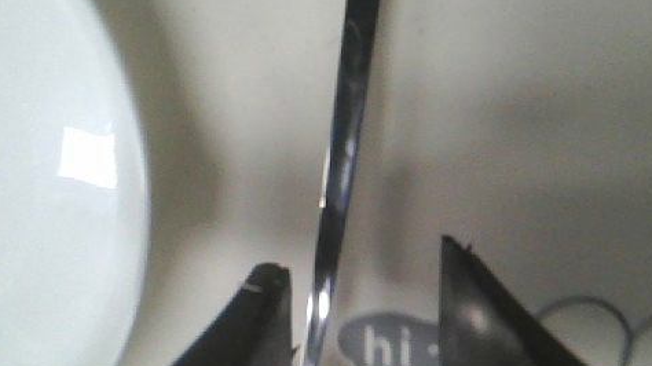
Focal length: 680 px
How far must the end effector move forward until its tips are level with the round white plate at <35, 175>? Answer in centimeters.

Looks like 4.5 cm.

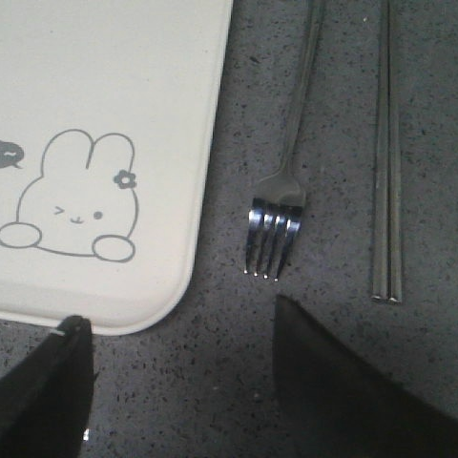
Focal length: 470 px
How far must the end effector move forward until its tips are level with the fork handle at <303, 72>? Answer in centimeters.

Looks like 18.2 cm.

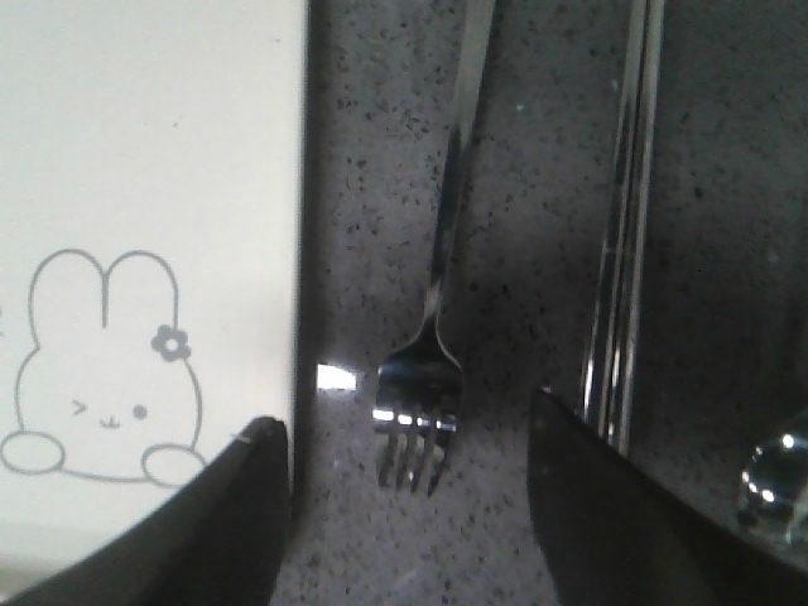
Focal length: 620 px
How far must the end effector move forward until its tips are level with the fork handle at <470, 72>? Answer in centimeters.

Looks like 8.9 cm.

